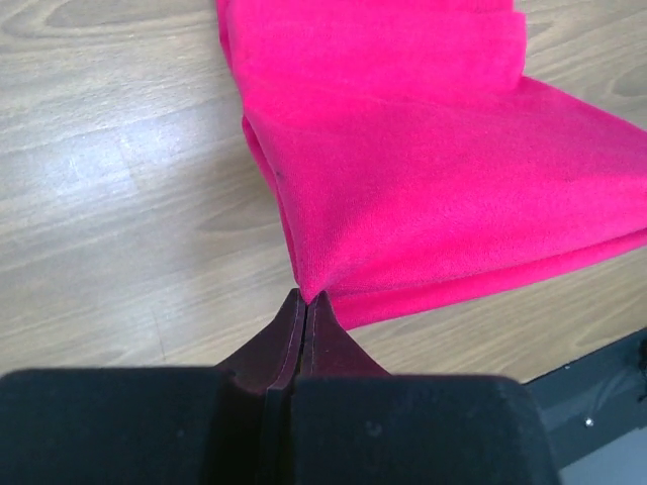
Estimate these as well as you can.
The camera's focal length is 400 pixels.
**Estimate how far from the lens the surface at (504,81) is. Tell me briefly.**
Roughly 30 centimetres from the viewpoint.

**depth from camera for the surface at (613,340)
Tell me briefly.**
Roughly 42 centimetres.

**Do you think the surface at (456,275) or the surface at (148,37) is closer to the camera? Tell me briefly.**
the surface at (456,275)

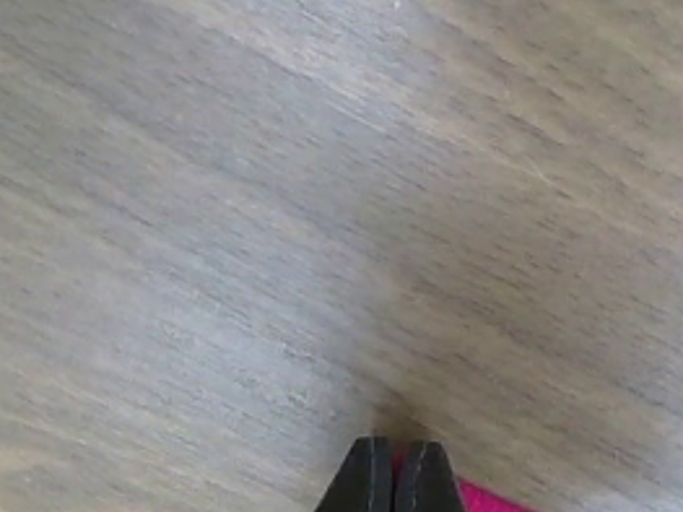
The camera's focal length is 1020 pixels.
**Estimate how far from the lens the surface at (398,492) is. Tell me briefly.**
Roughly 12 centimetres from the viewpoint.

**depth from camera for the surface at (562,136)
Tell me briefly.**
Roughly 14 centimetres.

